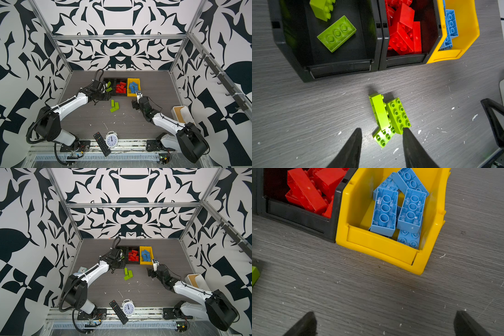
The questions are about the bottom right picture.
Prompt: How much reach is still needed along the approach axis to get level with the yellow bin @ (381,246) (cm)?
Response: In the gripper's forward direction, the gap from the tips to the yellow bin @ (381,246) measures 10.6 centimeters.

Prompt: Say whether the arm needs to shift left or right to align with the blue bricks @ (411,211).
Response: With the gripper as reference, the blue bricks @ (411,211) sits to the right.

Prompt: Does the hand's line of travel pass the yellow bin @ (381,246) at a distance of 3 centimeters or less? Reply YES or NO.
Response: YES

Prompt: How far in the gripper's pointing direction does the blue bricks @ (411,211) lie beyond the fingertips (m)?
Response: The along-axis distance from the fingertips to the blue bricks @ (411,211) works out to 0.153 meters.

